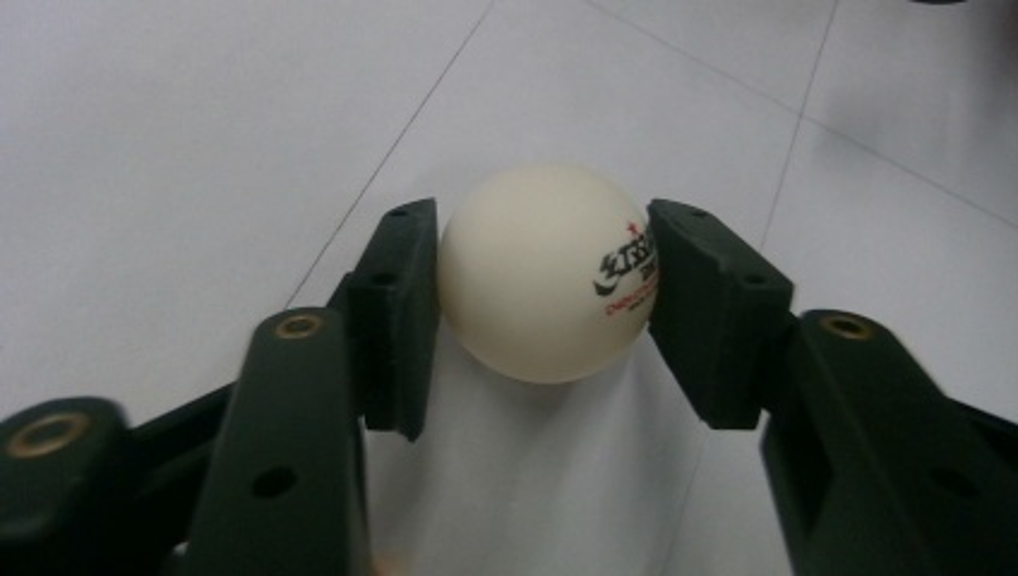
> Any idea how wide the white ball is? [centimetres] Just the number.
3.4
